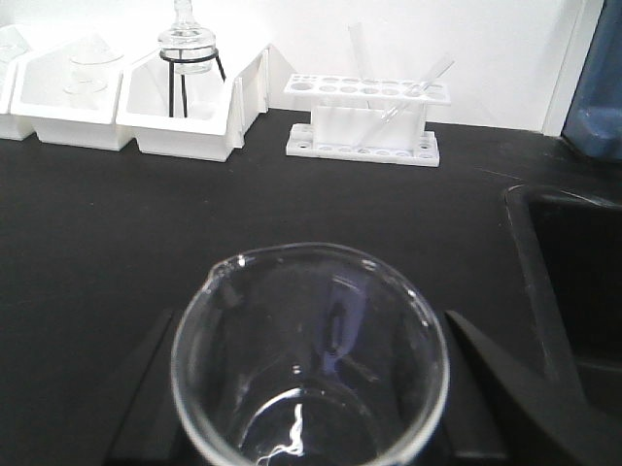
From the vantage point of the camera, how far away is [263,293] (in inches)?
5.06

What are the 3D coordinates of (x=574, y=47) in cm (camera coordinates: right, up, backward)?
(36.7, 23.3, -67.4)

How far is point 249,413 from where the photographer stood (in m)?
0.126

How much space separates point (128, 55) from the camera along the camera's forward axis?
0.777 m

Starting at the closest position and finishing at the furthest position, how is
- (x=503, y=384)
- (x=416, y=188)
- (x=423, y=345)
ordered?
(x=503, y=384) < (x=423, y=345) < (x=416, y=188)

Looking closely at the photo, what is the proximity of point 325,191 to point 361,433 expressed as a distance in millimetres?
496

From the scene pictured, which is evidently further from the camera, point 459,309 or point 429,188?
point 429,188

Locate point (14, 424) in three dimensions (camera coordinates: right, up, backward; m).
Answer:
(-0.210, -0.150, -0.345)

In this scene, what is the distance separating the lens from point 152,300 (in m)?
0.448

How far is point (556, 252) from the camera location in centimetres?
63.4

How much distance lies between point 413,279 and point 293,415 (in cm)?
36.3

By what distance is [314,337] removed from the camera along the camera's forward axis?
13.2 centimetres

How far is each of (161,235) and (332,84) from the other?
0.303 meters

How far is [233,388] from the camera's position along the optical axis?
0.400 feet

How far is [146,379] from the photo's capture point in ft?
0.301

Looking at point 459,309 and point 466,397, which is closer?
point 466,397

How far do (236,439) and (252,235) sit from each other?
416 mm

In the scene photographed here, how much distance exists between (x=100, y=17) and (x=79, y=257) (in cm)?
49.4

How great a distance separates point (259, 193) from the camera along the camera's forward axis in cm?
60.3

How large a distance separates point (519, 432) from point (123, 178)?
0.623m

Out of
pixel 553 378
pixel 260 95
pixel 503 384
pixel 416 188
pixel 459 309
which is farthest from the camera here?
pixel 260 95

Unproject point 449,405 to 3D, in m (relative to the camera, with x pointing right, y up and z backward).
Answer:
(0.026, -0.035, -0.089)

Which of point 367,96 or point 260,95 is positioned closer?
point 367,96
